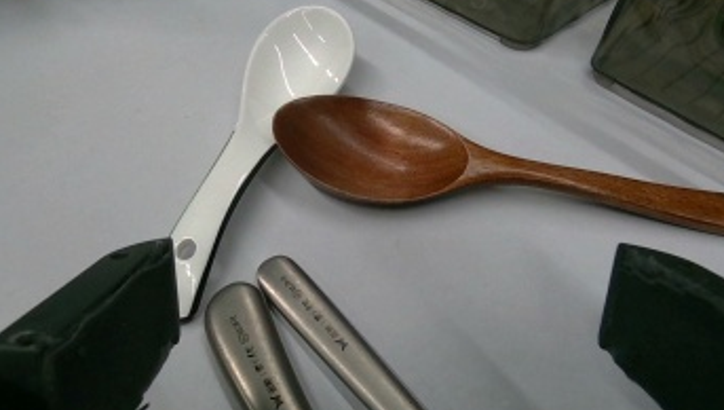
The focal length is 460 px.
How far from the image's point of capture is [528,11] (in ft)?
0.638

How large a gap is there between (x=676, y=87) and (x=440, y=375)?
0.135 m

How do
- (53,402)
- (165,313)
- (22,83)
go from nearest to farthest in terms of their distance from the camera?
(53,402)
(165,313)
(22,83)

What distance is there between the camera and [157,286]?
2.68 inches

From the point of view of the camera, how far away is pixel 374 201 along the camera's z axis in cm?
14.5

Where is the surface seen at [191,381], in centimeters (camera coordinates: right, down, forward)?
(-4.5, 4.7, 11.8)

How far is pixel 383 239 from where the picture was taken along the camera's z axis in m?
0.145

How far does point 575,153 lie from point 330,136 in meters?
0.087

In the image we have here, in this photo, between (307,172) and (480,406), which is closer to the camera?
(480,406)

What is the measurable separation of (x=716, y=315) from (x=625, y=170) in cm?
10.8

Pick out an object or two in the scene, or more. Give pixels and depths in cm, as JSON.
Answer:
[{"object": "brown wooden spoon", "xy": [442, 163], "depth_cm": 15.0}, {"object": "white ceramic soup spoon", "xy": [258, 113], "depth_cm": 16.7}]

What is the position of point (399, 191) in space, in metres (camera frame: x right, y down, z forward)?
(0.012, -0.004, 0.146)

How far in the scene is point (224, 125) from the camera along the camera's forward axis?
0.590 ft

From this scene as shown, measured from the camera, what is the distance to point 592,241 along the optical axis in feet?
0.469

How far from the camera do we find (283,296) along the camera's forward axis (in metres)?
0.129

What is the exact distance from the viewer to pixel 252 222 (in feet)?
0.493

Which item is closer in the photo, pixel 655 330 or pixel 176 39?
pixel 655 330

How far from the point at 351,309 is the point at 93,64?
0.174m
